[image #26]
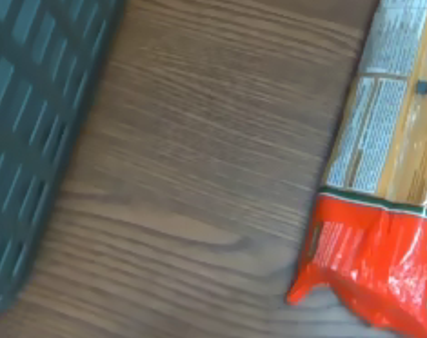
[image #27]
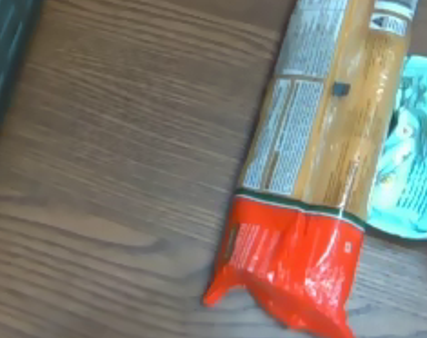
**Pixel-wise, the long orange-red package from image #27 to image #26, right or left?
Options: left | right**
right

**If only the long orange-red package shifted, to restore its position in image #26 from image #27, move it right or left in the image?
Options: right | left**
right

